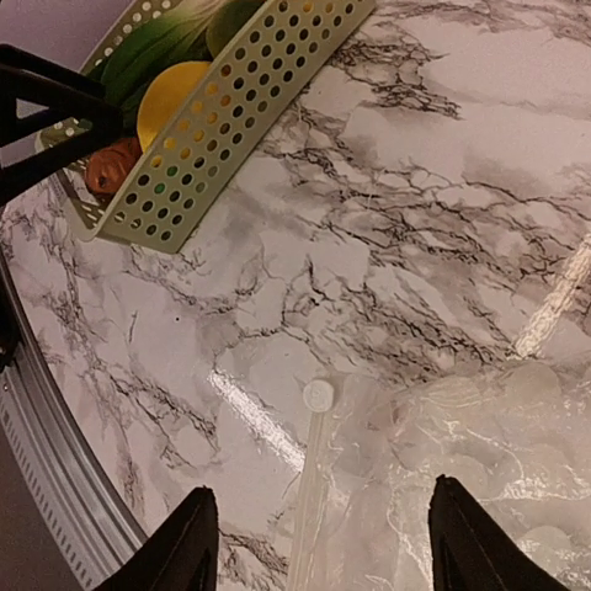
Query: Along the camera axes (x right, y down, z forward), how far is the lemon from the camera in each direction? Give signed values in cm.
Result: (-10.0, -14.0, 25.9)
